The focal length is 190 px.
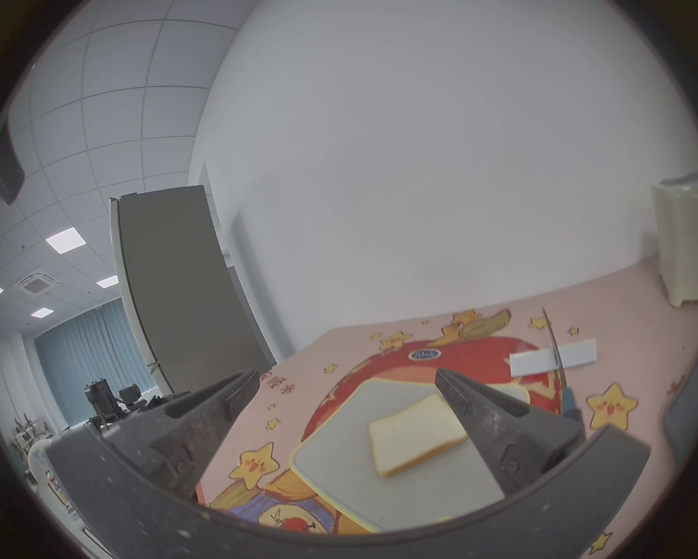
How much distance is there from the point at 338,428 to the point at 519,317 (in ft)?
1.209

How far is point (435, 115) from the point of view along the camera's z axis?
0.317m

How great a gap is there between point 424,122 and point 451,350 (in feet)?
1.611

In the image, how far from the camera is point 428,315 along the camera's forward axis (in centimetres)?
48.4

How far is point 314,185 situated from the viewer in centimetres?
59.4

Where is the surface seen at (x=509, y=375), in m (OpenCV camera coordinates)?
(0.207, 0.124, 0.181)

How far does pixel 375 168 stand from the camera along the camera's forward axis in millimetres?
451

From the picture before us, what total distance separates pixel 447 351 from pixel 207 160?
6.798ft

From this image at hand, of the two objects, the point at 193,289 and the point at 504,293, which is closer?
the point at 504,293

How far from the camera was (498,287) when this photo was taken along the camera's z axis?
0.354m

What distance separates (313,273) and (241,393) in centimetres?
66.5

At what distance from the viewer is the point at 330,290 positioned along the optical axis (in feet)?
2.297

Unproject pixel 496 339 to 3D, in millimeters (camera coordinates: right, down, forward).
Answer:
(250, 101, 261)

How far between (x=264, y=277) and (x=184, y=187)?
26.21 inches

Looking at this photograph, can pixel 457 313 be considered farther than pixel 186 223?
No

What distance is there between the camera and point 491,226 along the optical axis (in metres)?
0.332

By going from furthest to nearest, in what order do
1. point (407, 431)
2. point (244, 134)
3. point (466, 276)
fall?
point (244, 134) > point (466, 276) > point (407, 431)

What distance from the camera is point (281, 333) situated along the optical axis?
110.2 centimetres

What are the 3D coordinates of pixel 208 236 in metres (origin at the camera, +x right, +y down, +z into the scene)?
(-0.697, -0.215, 0.799)

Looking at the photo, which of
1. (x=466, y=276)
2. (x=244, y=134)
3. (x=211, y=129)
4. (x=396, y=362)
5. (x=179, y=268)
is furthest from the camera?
(x=211, y=129)

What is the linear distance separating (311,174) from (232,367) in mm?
880

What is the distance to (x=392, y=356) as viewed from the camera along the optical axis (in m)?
0.374
